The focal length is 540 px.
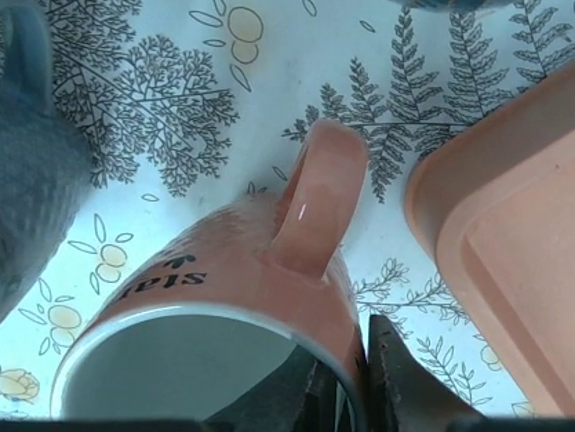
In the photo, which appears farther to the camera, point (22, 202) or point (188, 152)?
point (188, 152)

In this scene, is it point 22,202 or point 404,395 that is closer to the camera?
point 404,395

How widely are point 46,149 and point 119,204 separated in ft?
0.15

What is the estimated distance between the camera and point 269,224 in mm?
138

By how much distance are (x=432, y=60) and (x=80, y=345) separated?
0.418 feet

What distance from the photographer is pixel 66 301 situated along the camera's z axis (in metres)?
0.22

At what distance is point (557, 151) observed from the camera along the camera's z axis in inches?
5.31

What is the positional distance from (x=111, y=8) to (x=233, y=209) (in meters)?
0.07

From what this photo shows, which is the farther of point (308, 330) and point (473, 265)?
point (473, 265)

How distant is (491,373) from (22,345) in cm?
19.1

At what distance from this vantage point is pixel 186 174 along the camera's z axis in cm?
19.2

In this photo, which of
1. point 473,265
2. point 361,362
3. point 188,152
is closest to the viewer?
point 361,362

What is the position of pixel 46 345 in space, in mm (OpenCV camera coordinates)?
(-97, 53, 227)

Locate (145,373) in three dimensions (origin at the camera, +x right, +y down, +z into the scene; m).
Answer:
(-0.034, 0.038, 0.132)

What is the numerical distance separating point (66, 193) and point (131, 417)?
6.9 centimetres

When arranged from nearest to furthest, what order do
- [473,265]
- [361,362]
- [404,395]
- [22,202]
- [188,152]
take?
[404,395]
[361,362]
[22,202]
[473,265]
[188,152]

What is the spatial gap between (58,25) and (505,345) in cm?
17.4

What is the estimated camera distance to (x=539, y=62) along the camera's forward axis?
6.43 inches

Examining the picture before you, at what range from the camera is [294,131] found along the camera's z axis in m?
0.18

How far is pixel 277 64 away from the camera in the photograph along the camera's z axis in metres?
0.17

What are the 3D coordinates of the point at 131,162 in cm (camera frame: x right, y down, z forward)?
(-5.2, -1.8, 19.3)

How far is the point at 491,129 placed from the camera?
164mm

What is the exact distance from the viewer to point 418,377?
94mm
